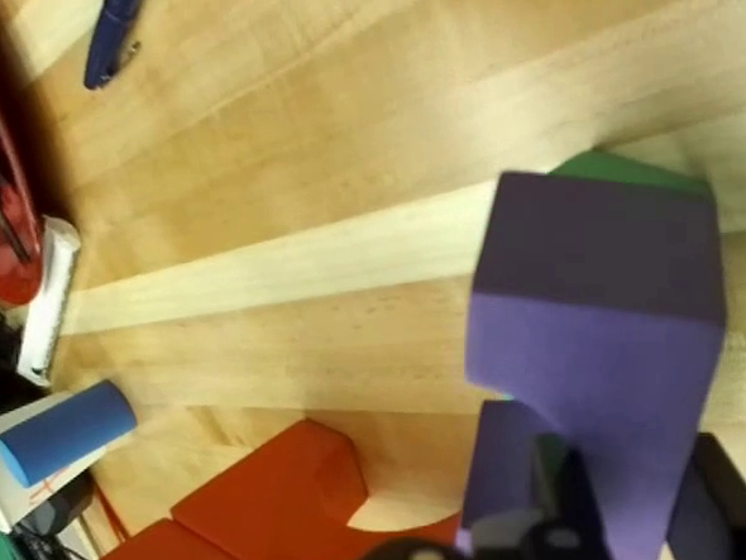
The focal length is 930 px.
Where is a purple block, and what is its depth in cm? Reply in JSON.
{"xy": [596, 295], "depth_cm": 15.0}
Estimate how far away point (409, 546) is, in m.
0.12
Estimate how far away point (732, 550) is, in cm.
13.5
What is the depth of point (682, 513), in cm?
16.7
